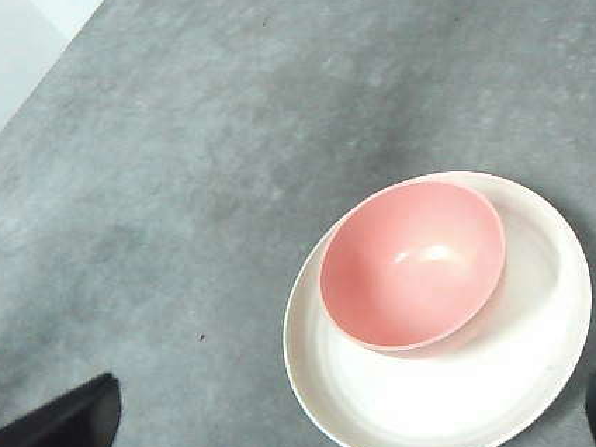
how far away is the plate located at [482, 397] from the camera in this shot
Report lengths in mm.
362 millimetres from the camera.

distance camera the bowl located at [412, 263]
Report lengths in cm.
Looks like 44.1 centimetres.

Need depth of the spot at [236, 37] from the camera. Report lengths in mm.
Its depth is about 730 millimetres.

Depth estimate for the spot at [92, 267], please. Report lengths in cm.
The camera is 62.0 centimetres from the spot at [92, 267].

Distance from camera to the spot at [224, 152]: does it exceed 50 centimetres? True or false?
True.

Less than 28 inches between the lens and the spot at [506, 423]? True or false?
True.

